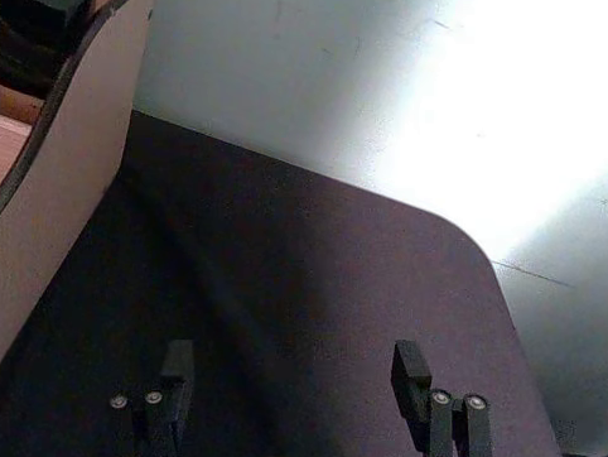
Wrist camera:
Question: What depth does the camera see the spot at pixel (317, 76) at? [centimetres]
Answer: It's 38 cm away.

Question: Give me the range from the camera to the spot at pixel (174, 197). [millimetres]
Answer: 331 mm from the camera.

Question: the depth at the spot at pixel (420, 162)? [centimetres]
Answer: Approximately 43 cm.

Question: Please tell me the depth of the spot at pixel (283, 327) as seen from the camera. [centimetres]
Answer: Roughly 30 cm.

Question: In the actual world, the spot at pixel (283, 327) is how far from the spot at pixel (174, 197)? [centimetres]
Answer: Approximately 11 cm.

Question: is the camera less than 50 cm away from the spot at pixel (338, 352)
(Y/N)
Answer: Y

